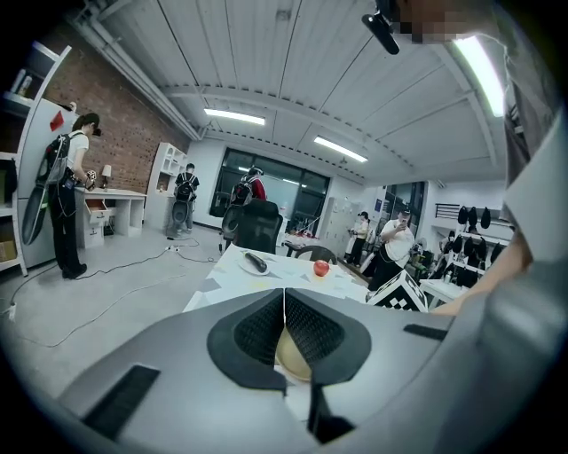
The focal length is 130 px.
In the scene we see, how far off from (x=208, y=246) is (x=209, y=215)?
1.573 m

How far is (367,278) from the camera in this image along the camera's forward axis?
2597 millimetres

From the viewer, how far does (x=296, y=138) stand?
118.94 inches

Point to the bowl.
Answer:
(294,356)

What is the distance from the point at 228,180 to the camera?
3935 millimetres

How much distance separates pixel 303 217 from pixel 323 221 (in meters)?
0.672

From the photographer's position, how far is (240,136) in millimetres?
3446

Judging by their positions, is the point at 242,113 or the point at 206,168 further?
the point at 206,168

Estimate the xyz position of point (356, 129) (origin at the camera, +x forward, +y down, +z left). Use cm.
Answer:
(203.2, -179.5, -139.1)

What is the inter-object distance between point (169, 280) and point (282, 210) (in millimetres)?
3035

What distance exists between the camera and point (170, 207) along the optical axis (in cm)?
251.5

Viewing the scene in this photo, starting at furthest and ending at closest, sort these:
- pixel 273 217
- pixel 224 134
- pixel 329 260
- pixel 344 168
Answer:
pixel 344 168, pixel 224 134, pixel 329 260, pixel 273 217

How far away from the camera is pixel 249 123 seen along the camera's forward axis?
8.993ft

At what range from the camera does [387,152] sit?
7.208ft

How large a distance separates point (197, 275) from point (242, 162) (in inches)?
140.68

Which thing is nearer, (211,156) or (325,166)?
(211,156)

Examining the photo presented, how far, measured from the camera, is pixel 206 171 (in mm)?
3488

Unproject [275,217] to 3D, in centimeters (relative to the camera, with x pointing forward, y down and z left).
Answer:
(148.2, -7.0, 7.6)
